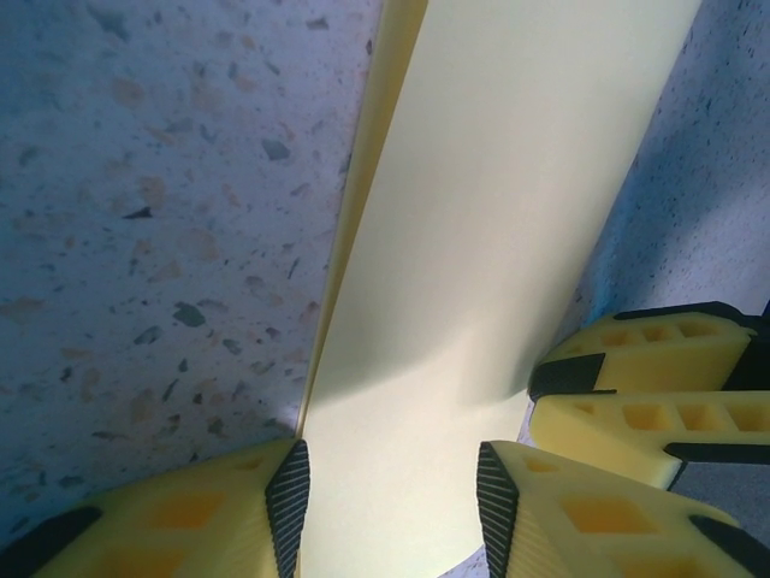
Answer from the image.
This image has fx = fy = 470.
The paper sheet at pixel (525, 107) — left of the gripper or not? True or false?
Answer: false
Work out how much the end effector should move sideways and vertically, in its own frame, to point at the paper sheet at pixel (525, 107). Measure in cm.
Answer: 2.8cm right, 6.2cm up
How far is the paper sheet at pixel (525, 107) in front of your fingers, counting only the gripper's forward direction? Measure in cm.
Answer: approx. 3.9cm
